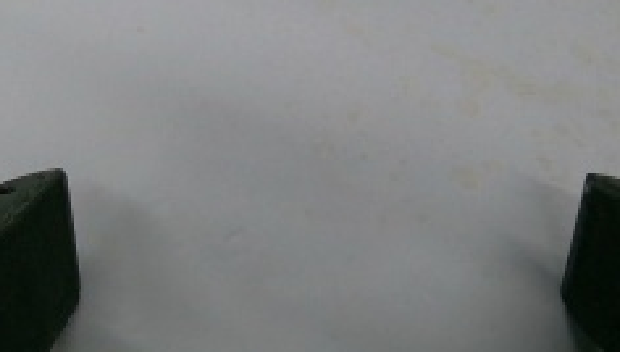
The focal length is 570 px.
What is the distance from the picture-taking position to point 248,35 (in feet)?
0.410

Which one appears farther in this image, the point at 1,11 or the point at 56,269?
the point at 1,11

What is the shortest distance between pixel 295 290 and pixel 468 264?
32 mm

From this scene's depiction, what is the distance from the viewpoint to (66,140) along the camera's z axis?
110 millimetres

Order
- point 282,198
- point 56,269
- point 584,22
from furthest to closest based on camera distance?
point 584,22 → point 282,198 → point 56,269

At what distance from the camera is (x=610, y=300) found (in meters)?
0.082

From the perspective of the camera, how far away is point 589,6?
0.443 feet

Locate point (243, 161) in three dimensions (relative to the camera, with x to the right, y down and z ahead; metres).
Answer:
(-0.013, -0.003, 0.111)

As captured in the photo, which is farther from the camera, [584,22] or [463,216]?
[584,22]

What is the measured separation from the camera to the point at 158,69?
0.119 metres

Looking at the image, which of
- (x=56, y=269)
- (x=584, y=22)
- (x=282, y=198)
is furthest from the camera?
(x=584, y=22)

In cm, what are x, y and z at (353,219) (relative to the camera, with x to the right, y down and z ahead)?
(0.8, 0.8, 10.7)

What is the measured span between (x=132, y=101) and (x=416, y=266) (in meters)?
0.065

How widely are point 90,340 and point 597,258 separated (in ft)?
0.263

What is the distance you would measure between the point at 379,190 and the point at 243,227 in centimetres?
2.7

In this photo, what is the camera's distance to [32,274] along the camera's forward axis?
7.3cm

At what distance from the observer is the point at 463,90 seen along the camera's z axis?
12.2cm

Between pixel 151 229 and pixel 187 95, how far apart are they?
1.18 inches

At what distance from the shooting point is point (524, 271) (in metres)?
0.104

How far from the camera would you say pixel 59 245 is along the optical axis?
0.267 feet

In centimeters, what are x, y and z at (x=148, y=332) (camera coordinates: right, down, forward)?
(-2.7, 2.6, 9.5)

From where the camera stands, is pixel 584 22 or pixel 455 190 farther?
pixel 584 22
